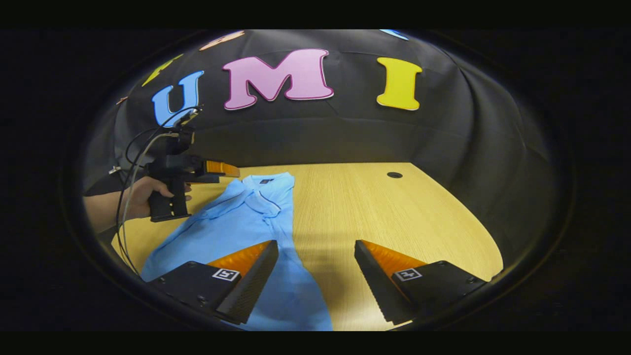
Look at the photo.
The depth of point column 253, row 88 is 35.4 centimetres.
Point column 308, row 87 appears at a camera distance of 37.1 centimetres.
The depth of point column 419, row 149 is 52.8 centimetres.
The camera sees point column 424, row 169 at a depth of 57.5 centimetres.
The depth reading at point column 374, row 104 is 40.7 centimetres.
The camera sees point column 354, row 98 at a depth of 39.9 centimetres.
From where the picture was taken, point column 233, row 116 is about 43.5 centimetres away.
